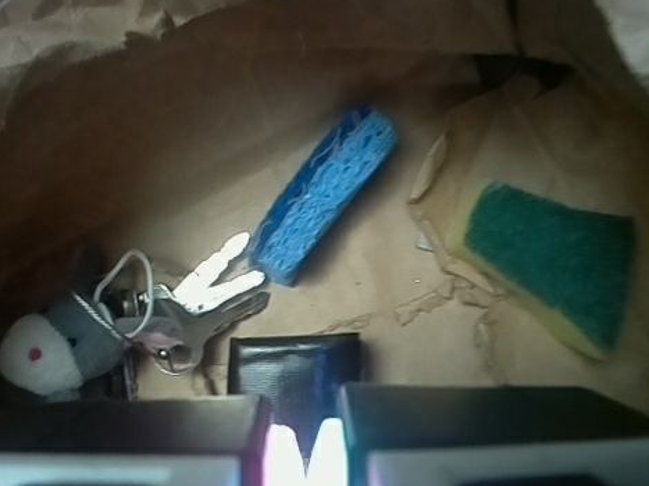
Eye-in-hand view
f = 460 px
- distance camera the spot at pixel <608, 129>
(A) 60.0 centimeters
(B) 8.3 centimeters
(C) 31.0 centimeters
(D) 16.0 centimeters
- D
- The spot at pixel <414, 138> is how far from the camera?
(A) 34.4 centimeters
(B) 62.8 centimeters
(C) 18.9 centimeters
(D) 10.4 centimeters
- C
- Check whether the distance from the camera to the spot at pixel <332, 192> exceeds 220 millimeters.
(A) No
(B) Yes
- A
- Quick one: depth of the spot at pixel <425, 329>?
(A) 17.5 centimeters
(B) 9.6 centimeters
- A
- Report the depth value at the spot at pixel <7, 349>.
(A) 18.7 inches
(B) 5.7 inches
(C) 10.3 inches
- B
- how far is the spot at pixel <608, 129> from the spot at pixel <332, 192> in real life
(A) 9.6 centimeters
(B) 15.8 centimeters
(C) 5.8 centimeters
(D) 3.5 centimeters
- A
